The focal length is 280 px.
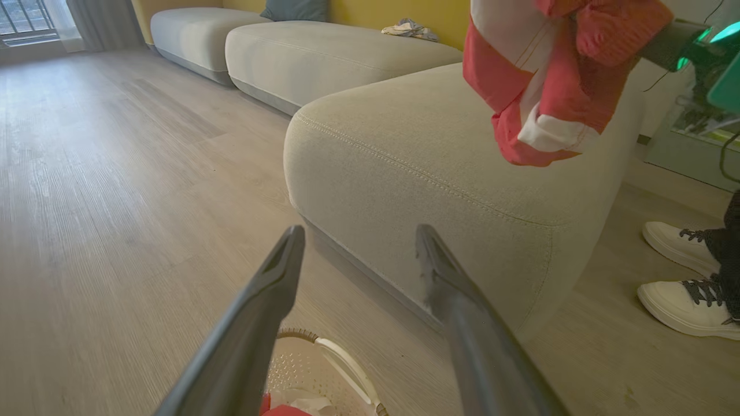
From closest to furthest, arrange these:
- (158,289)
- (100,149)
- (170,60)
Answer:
(158,289) < (100,149) < (170,60)

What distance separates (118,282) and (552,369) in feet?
2.999

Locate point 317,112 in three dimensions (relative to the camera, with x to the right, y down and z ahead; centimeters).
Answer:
(-9.4, -16.6, 53.7)

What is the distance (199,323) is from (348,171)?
42.4cm

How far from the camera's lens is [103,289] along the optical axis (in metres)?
0.602

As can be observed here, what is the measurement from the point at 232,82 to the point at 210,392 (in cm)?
192.5

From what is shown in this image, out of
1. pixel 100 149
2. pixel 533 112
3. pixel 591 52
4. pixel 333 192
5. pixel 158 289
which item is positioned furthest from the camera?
pixel 100 149

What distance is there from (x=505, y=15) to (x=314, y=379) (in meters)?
0.505

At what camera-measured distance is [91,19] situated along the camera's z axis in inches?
93.75

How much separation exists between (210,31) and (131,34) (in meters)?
1.932

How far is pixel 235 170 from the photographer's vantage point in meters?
0.995

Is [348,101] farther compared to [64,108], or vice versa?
[64,108]

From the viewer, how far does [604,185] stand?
1.322ft

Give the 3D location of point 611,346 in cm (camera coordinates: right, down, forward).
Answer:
(49.7, 29.8, 55.4)

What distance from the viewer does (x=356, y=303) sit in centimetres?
60.5

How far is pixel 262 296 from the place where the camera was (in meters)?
0.075

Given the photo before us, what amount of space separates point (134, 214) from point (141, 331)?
404mm

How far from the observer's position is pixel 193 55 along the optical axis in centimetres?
169.3

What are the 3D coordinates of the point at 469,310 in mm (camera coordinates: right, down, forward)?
(25, 27, 70)

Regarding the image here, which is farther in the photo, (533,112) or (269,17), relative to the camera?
(269,17)

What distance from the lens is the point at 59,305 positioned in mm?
564

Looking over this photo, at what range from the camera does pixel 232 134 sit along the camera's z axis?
1.217 metres

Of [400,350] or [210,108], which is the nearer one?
[400,350]
